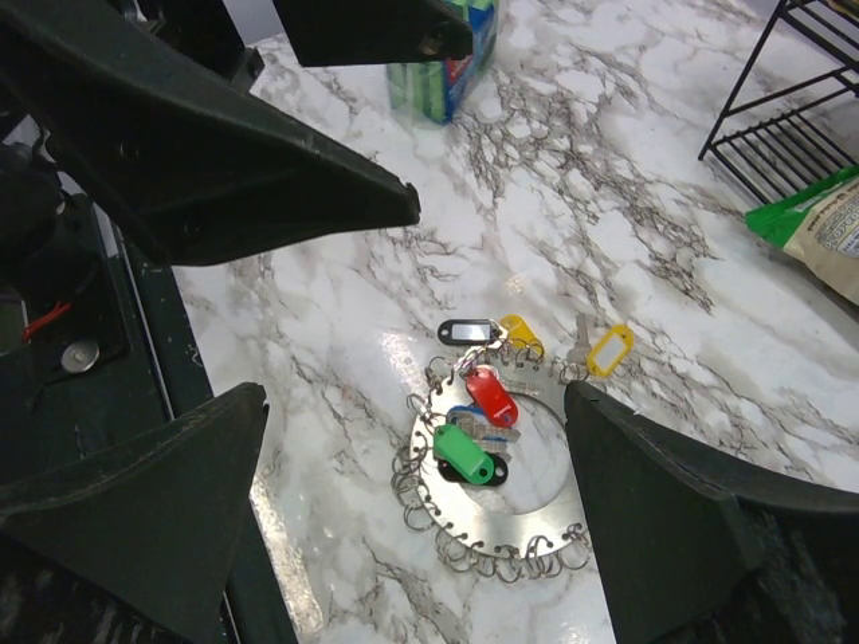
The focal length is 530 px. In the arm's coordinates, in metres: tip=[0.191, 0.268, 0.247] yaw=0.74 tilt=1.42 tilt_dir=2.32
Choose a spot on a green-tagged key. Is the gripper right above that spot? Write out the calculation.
Green-tagged key: pixel (451, 443)
Where the gripper would land: (437, 537)
Gap right in the image ≈ 0.011 m
Gap up in the image ≈ 0.058 m
Image right, in the arm's axes = (cos(yaw), sin(yaw)) = (cos(0.74), sin(0.74)) = (0.738, 0.674)
Image up, in the arm's axes = (-sin(yaw), cos(yaw)) = (-0.674, 0.738)
Move = gap right · image right + gap up · image up = 0.011 · (0.738, 0.674) + 0.058 · (-0.674, 0.738) = (-0.031, 0.050) m
New position = tip + move = (0.191, 0.268) + (-0.031, 0.050) = (0.160, 0.318) m
Length of the move = √((-0.031)² + 0.050²) = 0.059 m
Lined up (within 0.02 m)? 0.059 ≥ 0.02, so no
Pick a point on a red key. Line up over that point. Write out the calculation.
Red key: pixel (485, 388)
Where the gripper would land: (437, 537)
Gap right in the image ≈ 0.037 m
Gap up in the image ≈ 0.099 m
Image right, in the arm's axes = (cos(yaw), sin(yaw)) = (cos(0.74), sin(0.74)) = (0.738, 0.674)
Image up, in the arm's axes = (-sin(yaw), cos(yaw)) = (-0.674, 0.738)
Move = gap right · image right + gap up · image up = 0.037 · (0.738, 0.674) + 0.099 · (-0.674, 0.738) = (-0.039, 0.098) m
New position = tip + move = (0.191, 0.268) + (-0.039, 0.098) = (0.152, 0.366) m
Length of the move = √((-0.039)² + 0.098²) = 0.105 m
Lined up to begin with (within 0.02 m)? 0.105 ≥ 0.02, so no
